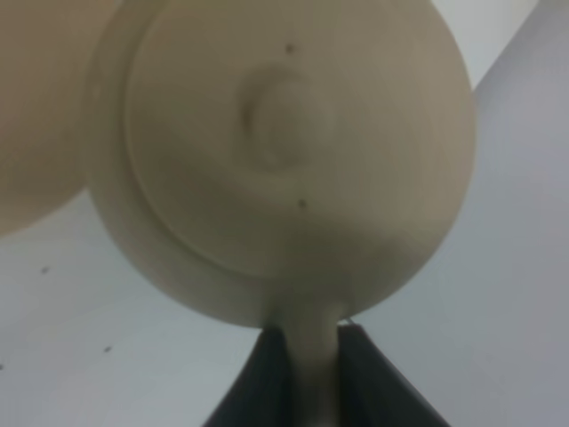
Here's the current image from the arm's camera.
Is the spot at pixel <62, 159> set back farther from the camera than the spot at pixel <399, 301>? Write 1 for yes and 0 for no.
0
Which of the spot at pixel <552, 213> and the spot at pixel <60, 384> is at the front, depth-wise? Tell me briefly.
The nearer one is the spot at pixel <60, 384>.
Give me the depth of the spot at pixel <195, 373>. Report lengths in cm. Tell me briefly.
Looks like 41.8 cm.
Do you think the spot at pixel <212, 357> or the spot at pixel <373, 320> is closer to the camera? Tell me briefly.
The spot at pixel <212, 357> is closer.
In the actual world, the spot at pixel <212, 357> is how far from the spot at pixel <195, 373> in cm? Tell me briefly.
Looks like 1.8 cm.
